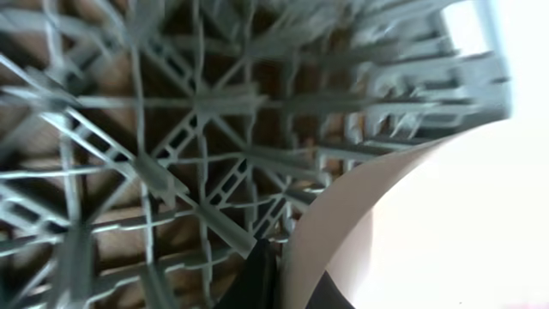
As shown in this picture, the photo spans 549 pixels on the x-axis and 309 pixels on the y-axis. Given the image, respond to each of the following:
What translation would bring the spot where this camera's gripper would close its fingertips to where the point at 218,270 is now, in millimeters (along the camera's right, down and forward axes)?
(-46, 60, 130)

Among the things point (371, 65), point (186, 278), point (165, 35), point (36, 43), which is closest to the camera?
point (36, 43)

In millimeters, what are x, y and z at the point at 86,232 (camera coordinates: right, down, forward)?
(-114, 46, 166)

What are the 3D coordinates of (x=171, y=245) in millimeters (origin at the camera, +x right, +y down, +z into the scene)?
(-76, 65, 200)

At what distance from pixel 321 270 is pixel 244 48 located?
0.188 m

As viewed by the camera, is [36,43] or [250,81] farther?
[250,81]

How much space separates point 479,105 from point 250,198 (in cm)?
26.1

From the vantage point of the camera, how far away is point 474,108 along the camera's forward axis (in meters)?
0.298

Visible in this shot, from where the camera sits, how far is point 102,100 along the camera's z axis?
165mm

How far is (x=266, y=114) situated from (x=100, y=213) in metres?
0.137

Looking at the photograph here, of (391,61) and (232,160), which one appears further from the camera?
(391,61)

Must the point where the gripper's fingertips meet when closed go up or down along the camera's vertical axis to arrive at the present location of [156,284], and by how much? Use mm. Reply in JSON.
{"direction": "down", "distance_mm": 57}

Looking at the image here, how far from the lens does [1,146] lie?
0.467 ft

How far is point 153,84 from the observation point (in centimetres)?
18.1

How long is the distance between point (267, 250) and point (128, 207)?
0.135 metres

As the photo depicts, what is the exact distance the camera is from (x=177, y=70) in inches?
7.40

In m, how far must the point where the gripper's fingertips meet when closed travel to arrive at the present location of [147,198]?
0.125

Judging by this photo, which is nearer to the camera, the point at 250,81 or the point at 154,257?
the point at 154,257

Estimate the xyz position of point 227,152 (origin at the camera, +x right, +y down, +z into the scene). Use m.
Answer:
(-0.038, -0.002, 0.216)

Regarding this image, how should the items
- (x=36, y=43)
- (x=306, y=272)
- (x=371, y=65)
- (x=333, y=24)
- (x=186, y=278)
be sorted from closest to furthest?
(x=306, y=272), (x=36, y=43), (x=186, y=278), (x=333, y=24), (x=371, y=65)

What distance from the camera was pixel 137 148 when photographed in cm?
17.9

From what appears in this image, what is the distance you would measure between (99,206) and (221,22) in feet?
0.486

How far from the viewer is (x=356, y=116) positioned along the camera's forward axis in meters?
0.285

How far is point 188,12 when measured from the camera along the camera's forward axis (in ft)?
0.612

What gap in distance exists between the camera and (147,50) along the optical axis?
0.577ft

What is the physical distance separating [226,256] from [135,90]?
0.140 metres

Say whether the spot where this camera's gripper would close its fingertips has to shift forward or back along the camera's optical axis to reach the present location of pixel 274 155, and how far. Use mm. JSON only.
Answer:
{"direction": "forward", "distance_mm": 108}
